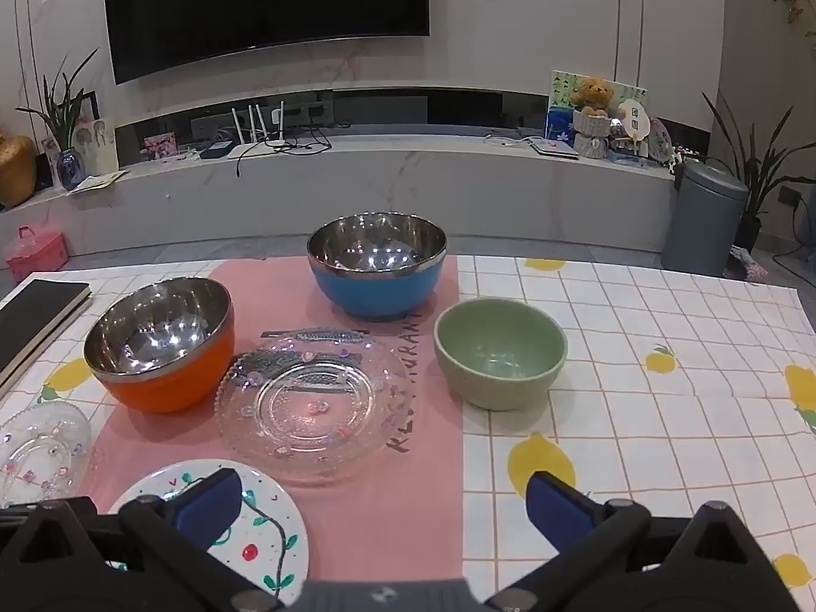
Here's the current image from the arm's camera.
Q1. Where should a highlight box go to cover the black book at (x=33, y=313), right or left?
A1. left

Q2. Which side edge of the frame is the metal bowl at (x=161, y=347) farthest from: right or left?
A2. right

Q3. If the image centre were the origin and the x-axis pointed left, would the black book at (x=33, y=313)'s x value be negative or positive?
A3. positive

